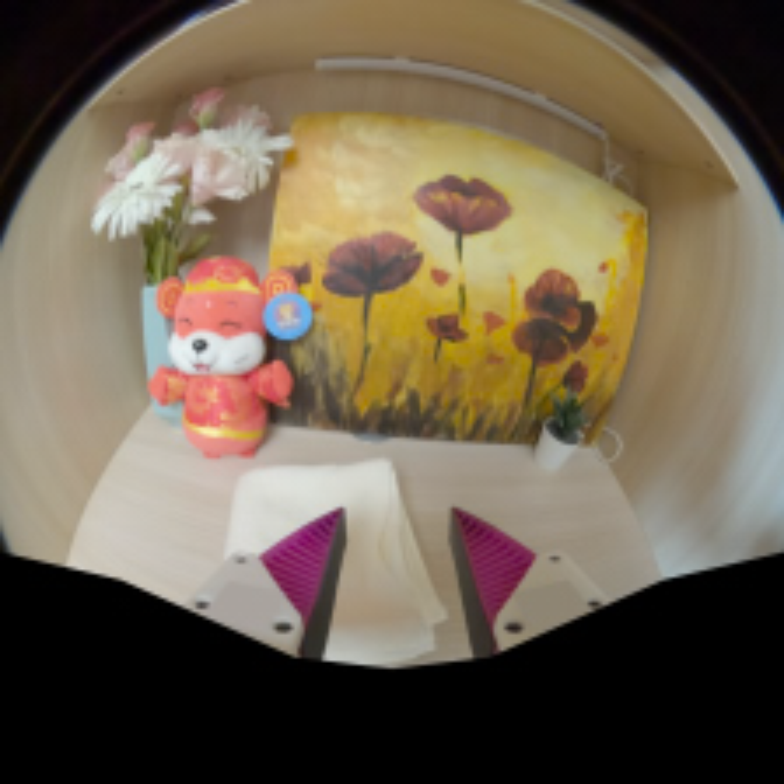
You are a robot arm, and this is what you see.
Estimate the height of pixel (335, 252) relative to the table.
21.9 cm.

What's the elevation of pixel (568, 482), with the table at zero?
0.0 cm.

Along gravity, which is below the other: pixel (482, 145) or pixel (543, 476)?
Pixel (543, 476).

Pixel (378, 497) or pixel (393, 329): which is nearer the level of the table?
Pixel (378, 497).

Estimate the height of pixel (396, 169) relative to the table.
31.9 cm.

